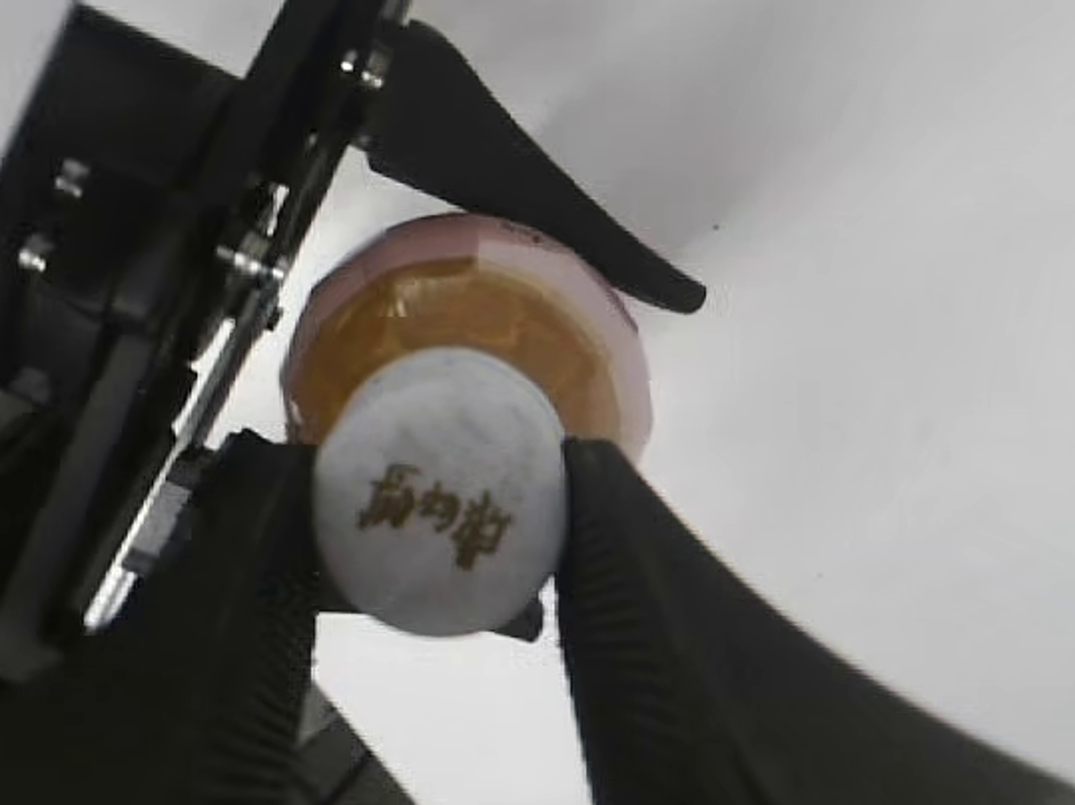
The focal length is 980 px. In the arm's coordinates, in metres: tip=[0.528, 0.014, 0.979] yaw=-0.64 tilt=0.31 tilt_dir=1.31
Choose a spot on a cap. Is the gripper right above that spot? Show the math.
Cap: at (439, 489)
Spot straight below the gripper: (441, 517)
Error right in the image ≈ 0.000 m
Error up in the image ≈ 0.008 m
Image right, in the arm's axes = (cos(yaw), sin(yaw)) = (cos(-0.64), sin(-0.64)) = (0.802, -0.597)
Image up, in the arm's axes = (-sin(yaw), cos(yaw)) = (0.597, 0.802)
Move = error right · image right + error up · image up = 0.000 · (0.802, -0.597) + 0.008 · (0.597, 0.802) = (0.005, 0.006) m
Target = tip + move = (0.528, 0.014) + (0.005, 0.006) = (0.533, 0.020) m
Distance to move = √(0.005² + 0.006²) = 0.008 m
Lined up (within 0.02 m)? 0.008 < 0.02, so yes
